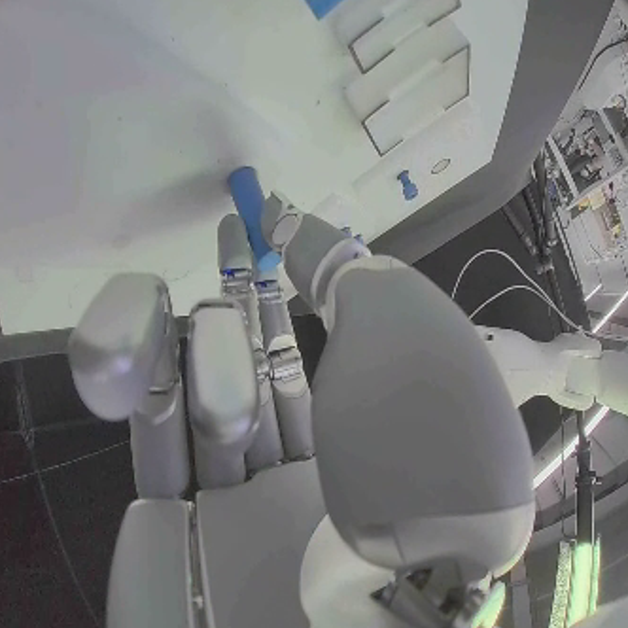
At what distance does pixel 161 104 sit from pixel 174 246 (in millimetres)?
100

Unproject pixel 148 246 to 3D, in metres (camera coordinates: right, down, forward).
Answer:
(-0.115, -0.036, 0.154)

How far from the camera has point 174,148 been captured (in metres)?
0.103

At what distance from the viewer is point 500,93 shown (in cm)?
14.7

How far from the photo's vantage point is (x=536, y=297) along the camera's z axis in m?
0.588

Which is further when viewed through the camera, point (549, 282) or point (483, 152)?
point (549, 282)

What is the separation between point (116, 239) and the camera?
5.14 inches

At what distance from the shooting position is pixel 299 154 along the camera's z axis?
5.76 inches

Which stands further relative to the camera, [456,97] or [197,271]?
[197,271]

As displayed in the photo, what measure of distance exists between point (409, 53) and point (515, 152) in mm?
329

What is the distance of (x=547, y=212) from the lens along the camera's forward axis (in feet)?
1.643

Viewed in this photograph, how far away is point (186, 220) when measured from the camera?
0.152m

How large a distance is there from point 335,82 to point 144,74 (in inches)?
3.47

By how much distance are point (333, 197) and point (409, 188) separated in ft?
0.215

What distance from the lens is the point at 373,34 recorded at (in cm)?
7.9

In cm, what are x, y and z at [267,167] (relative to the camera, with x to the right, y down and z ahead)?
(-2.9, -7.1, 14.5)

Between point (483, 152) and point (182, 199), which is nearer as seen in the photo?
point (182, 199)

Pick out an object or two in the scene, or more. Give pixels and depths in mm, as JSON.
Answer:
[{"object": "small blue peg", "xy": [246, 216], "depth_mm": 129}]
